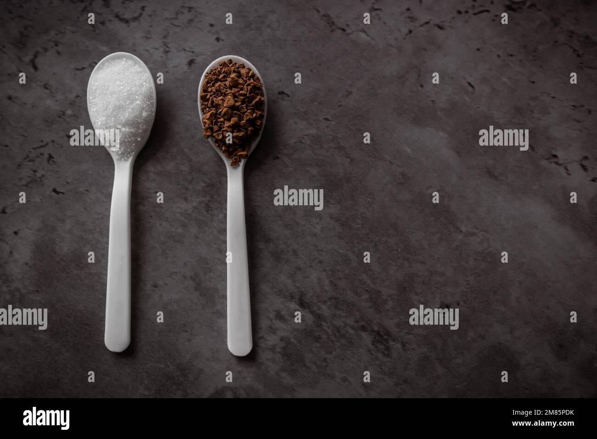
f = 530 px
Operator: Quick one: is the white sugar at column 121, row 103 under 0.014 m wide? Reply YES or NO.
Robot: NO.
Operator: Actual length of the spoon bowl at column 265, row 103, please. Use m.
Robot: 0.050 m or so.
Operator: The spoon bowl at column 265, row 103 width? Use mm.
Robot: Around 30 mm across.
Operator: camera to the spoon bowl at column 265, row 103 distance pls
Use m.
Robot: 0.237 m, roughly.
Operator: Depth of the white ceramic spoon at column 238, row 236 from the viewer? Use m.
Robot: The depth is 0.232 m.
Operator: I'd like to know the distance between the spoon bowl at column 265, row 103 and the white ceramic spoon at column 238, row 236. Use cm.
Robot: I get 6.1 cm.
